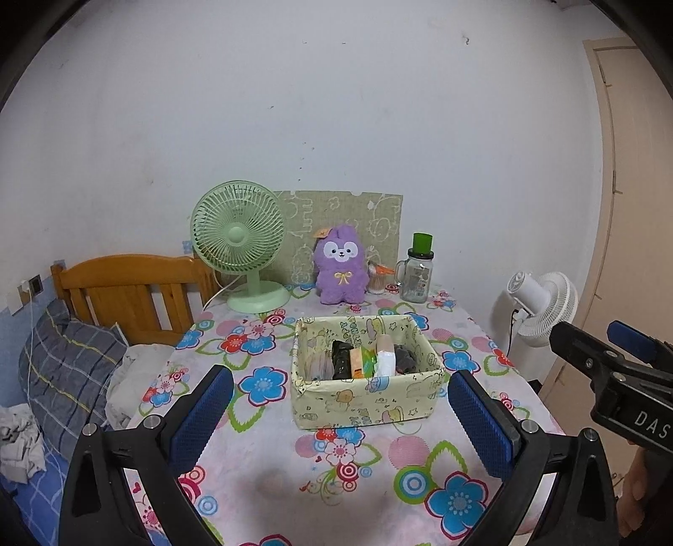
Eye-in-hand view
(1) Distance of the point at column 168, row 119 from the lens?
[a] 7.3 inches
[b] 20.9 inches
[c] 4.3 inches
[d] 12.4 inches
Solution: b
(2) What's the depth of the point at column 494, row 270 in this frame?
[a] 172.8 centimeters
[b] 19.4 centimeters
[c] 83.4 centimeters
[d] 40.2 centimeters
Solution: c
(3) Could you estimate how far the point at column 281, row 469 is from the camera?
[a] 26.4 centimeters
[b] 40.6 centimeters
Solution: a
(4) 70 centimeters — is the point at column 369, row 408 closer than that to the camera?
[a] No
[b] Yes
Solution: b
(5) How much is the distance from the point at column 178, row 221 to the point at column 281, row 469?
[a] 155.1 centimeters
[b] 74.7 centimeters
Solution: b
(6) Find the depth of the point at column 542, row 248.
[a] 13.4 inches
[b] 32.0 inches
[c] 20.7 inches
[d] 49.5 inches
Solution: b
